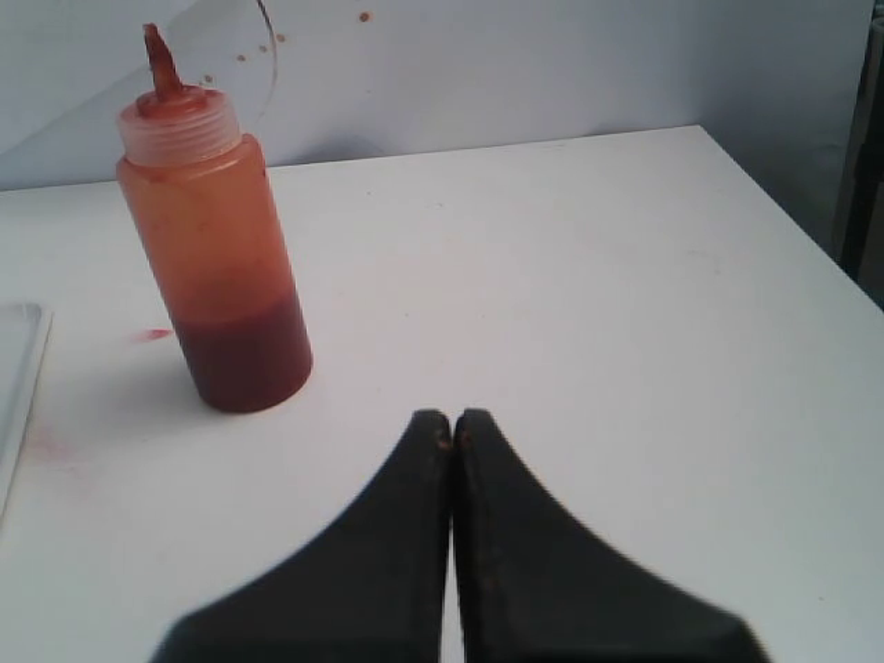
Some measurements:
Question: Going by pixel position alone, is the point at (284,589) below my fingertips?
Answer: yes

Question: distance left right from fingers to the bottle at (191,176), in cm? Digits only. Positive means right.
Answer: -11.5

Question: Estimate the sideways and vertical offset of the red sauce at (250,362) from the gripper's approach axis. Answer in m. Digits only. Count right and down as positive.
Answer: -0.105, 0.091

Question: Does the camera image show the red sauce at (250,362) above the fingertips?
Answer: yes

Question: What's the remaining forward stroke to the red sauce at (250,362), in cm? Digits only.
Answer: 24.6

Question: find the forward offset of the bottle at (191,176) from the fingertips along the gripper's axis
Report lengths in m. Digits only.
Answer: 0.219

